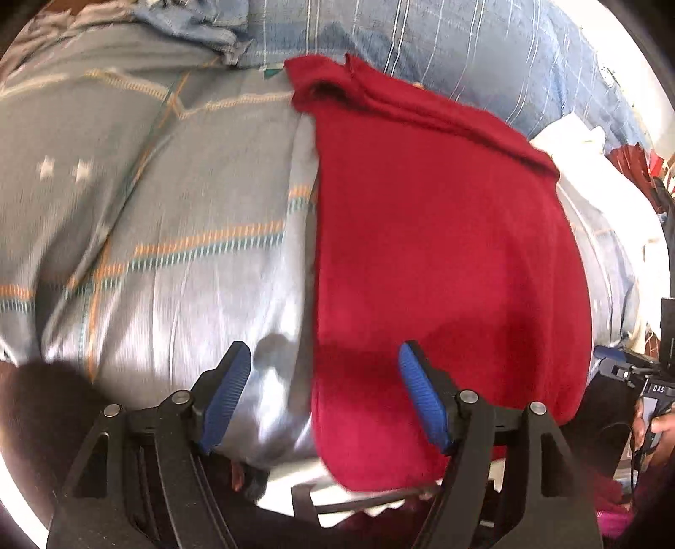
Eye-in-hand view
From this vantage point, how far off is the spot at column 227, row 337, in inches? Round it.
Approx. 6 in
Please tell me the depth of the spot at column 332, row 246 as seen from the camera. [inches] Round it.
Approx. 6 in
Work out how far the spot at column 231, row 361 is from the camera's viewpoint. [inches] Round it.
Approx. 4 in
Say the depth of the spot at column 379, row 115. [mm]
Approx. 232 mm
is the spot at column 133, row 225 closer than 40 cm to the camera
Yes
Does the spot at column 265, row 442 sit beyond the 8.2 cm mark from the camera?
Yes
